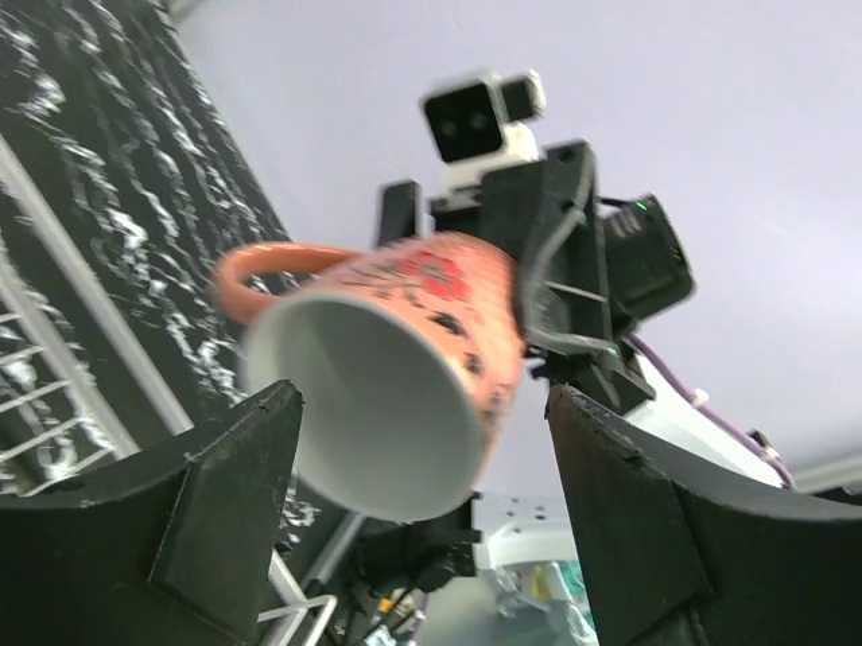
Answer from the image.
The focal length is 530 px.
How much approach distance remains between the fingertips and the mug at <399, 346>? about 1.3 cm
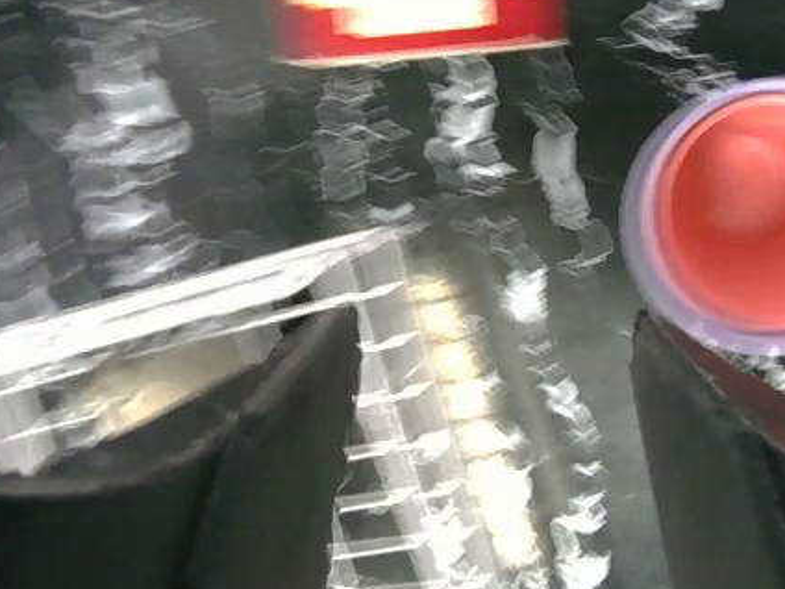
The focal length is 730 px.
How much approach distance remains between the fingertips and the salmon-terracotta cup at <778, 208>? about 15.0 cm
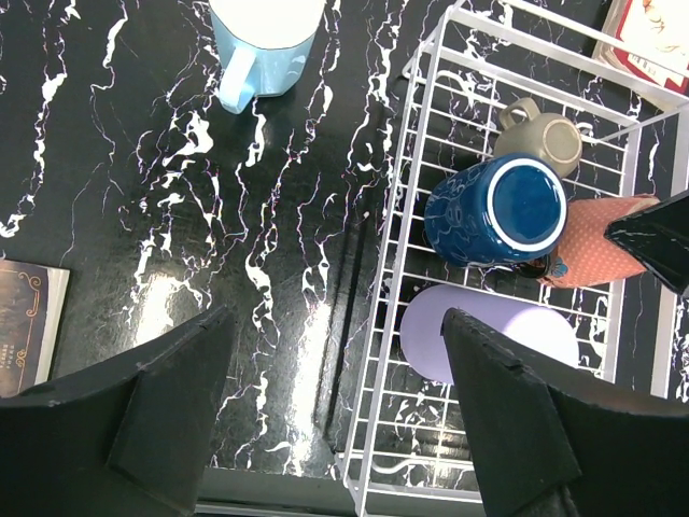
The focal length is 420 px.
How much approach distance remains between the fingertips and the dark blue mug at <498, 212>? about 14.4 cm
